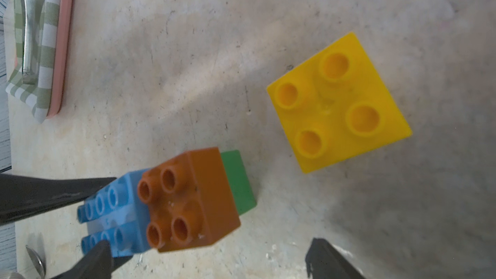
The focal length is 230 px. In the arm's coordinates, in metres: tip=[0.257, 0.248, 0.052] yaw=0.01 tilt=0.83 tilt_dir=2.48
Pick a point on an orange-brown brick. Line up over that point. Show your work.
Orange-brown brick: at (184, 190)
Where the gripper would land: (264, 213)
Offset right in the picture ~ -0.002 m
Offset up in the picture ~ 0.023 m
Picture right, in the arm's axes = (cos(yaw), sin(yaw)) = (cos(0.01), sin(0.01)) = (1.000, 0.010)
Picture up, in the arm's axes = (-sin(yaw), cos(yaw)) = (-0.010, 1.000)
Move = offset right * picture right + offset up * picture up = -0.002 * (1.000, 0.010) + 0.023 * (-0.010, 1.000) = (-0.002, 0.023) m
Goal = tip + move = (0.257, 0.248) + (-0.002, 0.023) = (0.255, 0.271) m
Length of the move = sqrt((-0.002)**2 + 0.023**2) = 0.023 m
Lined up already (within 0.02 m)? 0.023 >= 0.02, so no
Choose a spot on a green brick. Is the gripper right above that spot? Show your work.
Green brick: at (240, 186)
Where the gripper would land: (264, 213)
Offset right in the picture ~ -0.008 m
Offset up in the picture ~ 0.014 m
Picture right, in the arm's axes = (cos(yaw), sin(yaw)) = (cos(0.01), sin(0.01)) = (1.000, 0.010)
Picture up, in the arm's axes = (-sin(yaw), cos(yaw)) = (-0.010, 1.000)
Move = offset right * picture right + offset up * picture up = -0.008 * (1.000, 0.010) + 0.014 * (-0.010, 1.000) = (-0.008, 0.014) m
Goal = tip + move = (0.257, 0.248) + (-0.008, 0.014) = (0.249, 0.262) m
Length of the move = sqrt((-0.008)**2 + 0.014**2) = 0.016 m
Lined up (within 0.02 m)? 0.016 < 0.02, so yes
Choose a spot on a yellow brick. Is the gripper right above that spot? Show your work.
Yellow brick: at (337, 112)
Where the gripper would land: (264, 213)
Offset right in the picture ~ 0.044 m
Offset up in the picture ~ 0.050 m
Picture right, in the arm's axes = (cos(yaw), sin(yaw)) = (cos(0.01), sin(0.01)) = (1.000, 0.010)
Picture up, in the arm's axes = (-sin(yaw), cos(yaw)) = (-0.010, 1.000)
Move = offset right * picture right + offset up * picture up = 0.044 * (1.000, 0.010) + 0.050 * (-0.010, 1.000) = (0.043, 0.050) m
Goal = tip + move = (0.257, 0.248) + (0.043, 0.050) = (0.300, 0.298) m
Length of the move = sqrt(0.043**2 + 0.050**2) = 0.066 m
Lined up (within 0.02 m)? 0.066 >= 0.02, so no
